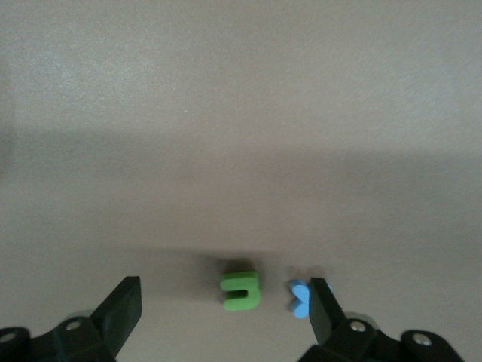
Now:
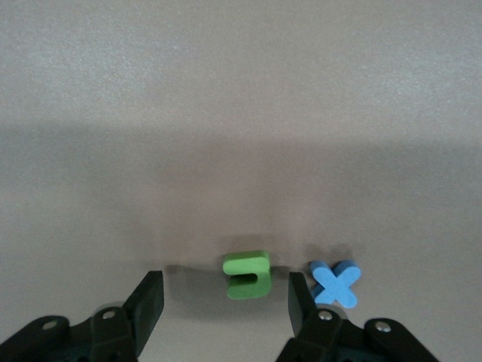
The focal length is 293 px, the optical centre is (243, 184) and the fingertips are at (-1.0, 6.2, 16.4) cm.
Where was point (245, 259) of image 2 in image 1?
[239, 279]
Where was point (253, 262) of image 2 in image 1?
[245, 281]
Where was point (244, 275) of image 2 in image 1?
[237, 291]
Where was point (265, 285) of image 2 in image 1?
[254, 299]
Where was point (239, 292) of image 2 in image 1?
[232, 304]
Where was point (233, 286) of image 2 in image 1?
[227, 299]
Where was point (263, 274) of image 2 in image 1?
[253, 290]
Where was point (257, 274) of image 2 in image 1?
[248, 290]
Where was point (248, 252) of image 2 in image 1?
[241, 271]
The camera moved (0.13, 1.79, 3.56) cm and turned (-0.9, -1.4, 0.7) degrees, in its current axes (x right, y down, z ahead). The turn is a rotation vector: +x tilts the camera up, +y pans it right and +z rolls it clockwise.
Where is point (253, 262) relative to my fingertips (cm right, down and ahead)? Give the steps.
Same point in image 1: (245, 281)
Lens distortion: small
With the camera's turn undone = (245, 281) rotated by (0.9, 1.4, -0.7) degrees = (253, 276)
Disparity in y = 276 - 262 = 14 px
Pixels from centre = 276 - 184 = 92 px
Depth = (focal length × move down - pixels from centre × move ahead) / disparity = (293 × 1.79 - 92 × 3.56) / 14 = (524.47 - 327.52) / 14 = 196.95 / 14 = 14.1 cm
Right of the camera = (x - centre x) × depth / focal length = (253 - 243) × 14.1 / 293 = 0.5 cm
Down from the camera = (y - centre y) × depth / focal length = (262 - 184) × 14.1 / 293 = 3.8 cm
From the fingertips = (right, down, depth) - fingertips = (0.5, 3.8, 14.1) - (-1.0, 6.2, 16.4) = (1.5, -2.4, -2.3) cm
Between the fingers? no
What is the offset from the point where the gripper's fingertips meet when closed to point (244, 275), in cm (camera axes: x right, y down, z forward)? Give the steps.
Same point in image 1: (237, 291)
Lens distortion: small
With the camera's turn undone = (237, 291) rotated by (0.9, 1.4, -0.7) degrees = (245, 286)
Disparity in y = 286 - 275 = 11 px
Pixels from centre = 286 - 184 = 102 px
Depth = (focal length × move down - pixels from centre × move ahead) / disparity = (293 × 1.79 - 102 × 3.56) / 11 = (524.47 - 363.12) / 11 = 161.35 / 11 = 14.7 cm
Right of the camera = (x - centre x) × depth / focal length = (244 - 243) × 14.7 / 293 = 0.1 cm
Down from the camera = (y - centre y) × depth / focal length = (275 - 184) × 14.7 / 293 = 4.6 cm
From the fingertips = (right, down, depth) - fingertips = (0.1, 4.6, 14.7) - (-1.0, 6.2, 16.4) = (1.1, -1.6, -1.7) cm
Between the fingers? no
